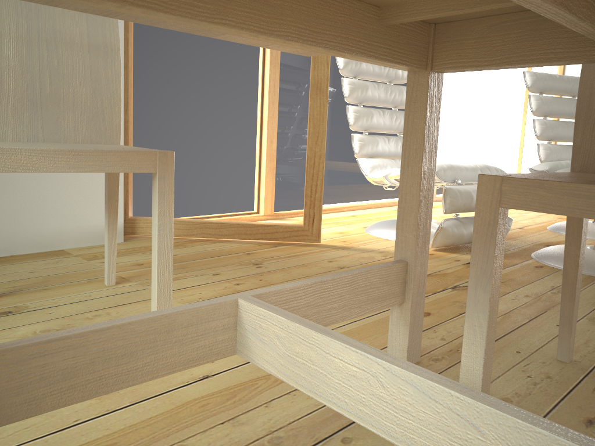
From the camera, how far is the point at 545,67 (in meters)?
5.83

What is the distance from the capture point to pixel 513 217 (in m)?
3.61

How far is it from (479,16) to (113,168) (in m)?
0.81

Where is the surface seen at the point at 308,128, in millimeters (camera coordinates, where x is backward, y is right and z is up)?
(-2264, 47, 350)

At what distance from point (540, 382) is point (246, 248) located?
137 cm

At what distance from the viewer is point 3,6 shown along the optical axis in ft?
4.37

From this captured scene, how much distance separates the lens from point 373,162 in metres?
2.72

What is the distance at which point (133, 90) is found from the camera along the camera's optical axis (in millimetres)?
2242

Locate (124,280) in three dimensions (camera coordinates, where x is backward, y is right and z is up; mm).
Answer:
(-1666, -561, -235)

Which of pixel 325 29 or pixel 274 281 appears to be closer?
pixel 325 29

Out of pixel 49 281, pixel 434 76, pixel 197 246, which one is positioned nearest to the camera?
pixel 434 76

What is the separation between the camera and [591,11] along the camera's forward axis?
1.95 feet

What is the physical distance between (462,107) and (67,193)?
11.7 feet

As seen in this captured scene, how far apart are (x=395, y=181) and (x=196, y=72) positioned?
1.07 m

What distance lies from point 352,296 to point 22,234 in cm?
148

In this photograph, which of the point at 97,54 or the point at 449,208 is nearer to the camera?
the point at 97,54

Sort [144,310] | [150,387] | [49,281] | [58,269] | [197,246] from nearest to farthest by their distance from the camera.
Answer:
1. [150,387]
2. [144,310]
3. [49,281]
4. [58,269]
5. [197,246]

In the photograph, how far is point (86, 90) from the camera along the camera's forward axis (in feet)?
4.69

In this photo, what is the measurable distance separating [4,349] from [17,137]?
3.13 feet

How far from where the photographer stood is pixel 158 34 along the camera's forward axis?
221 cm

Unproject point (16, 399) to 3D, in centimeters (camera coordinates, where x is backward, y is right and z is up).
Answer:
(-59, -32, -22)

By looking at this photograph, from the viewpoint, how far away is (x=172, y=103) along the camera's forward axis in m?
2.25

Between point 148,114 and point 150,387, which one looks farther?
point 148,114
